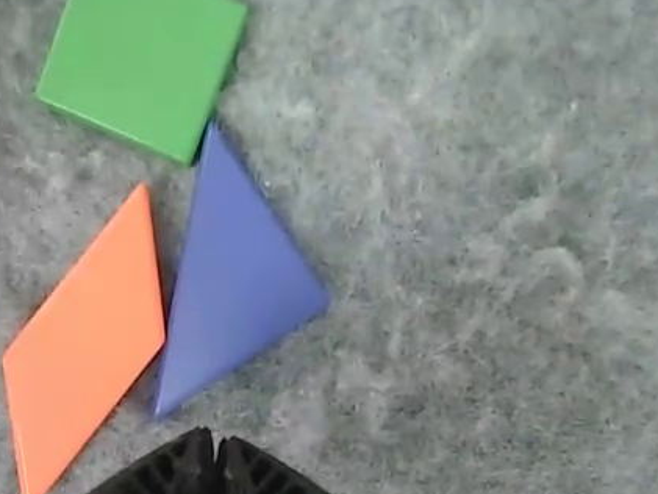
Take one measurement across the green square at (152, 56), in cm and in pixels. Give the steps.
True size ≈ 3.7 cm
Edges: (59, 19), (222, 85)
Apparent size = √((222 − 59)² + (85 − 19)²) = 176 px
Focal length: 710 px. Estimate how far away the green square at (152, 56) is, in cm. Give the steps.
Distance = focal length × true size ÷ apparent size = 710 × 3.7 ÷ 176 = 14.9 cm
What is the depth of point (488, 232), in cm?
16.9
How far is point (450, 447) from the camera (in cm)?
17.4
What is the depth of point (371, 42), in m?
0.163
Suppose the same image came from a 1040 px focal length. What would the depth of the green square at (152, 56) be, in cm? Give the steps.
Distance = focal length × true size ÷ apparent size = 1040 × 3.7 ÷ 176 = 21.9 cm
